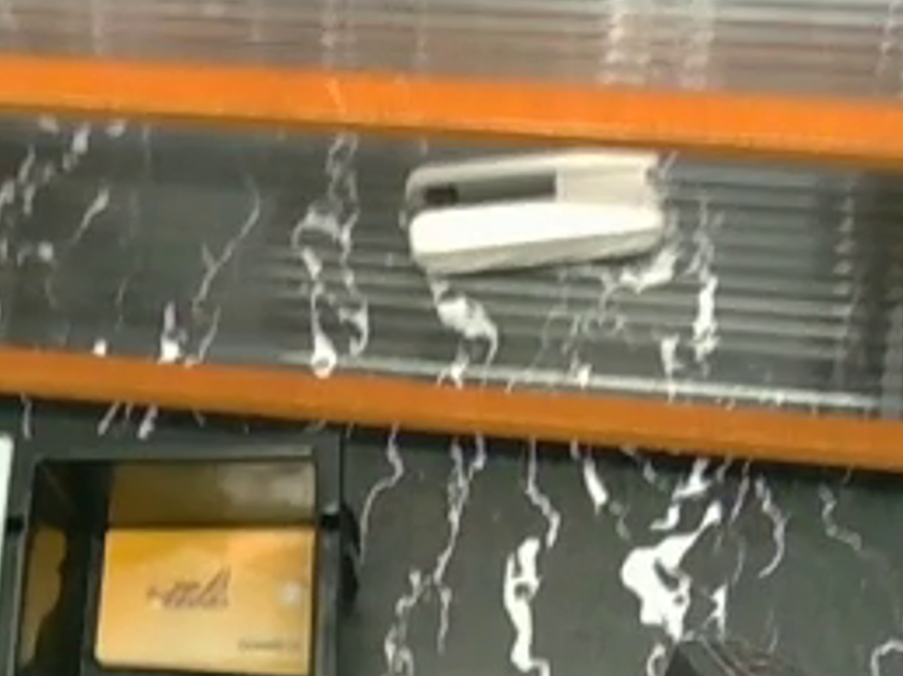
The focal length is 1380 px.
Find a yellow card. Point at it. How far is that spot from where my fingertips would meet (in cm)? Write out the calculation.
Where the fingertips would meet: pixel (256, 659), depth ~ 14.9 cm
Yellow card: pixel (215, 597), depth ~ 54.1 cm
Forward = object depth - fingertip depth = 54.1 - 14.9 = 39.2 cm
Right of the fingertips ~ -3.8 cm
Down from the fingertips ~ 2.0 cm
Distance = sqrt(forward**2 + right**2 + down**2) = sqrt(39.2**2 + (-3.8)**2 + 2.0**2) = 39.4 cm
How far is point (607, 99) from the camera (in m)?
0.43
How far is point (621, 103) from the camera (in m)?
0.43
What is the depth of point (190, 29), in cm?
47.1
